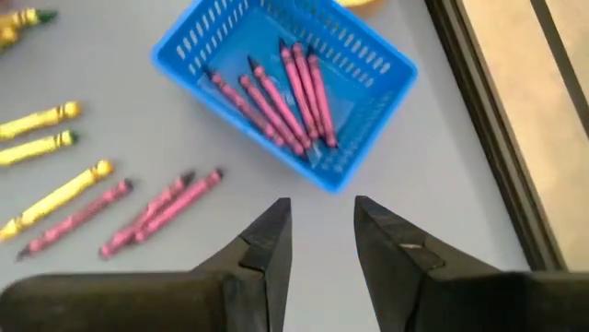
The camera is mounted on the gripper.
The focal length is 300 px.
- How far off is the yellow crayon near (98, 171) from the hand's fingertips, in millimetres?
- 196mm
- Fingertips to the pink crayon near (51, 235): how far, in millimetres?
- 219mm
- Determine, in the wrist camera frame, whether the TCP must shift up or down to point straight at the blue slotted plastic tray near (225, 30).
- up
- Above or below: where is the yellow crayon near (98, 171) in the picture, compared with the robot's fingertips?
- above
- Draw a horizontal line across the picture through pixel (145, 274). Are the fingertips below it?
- no
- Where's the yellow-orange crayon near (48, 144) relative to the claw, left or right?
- left
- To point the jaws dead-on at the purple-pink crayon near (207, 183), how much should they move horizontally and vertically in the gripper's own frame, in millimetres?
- left by 78mm and down by 41mm
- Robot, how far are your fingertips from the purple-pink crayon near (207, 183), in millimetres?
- 149mm
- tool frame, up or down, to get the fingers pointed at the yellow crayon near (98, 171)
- down
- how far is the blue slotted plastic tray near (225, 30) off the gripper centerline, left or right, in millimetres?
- left by 65mm
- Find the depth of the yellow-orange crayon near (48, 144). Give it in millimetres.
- 220mm
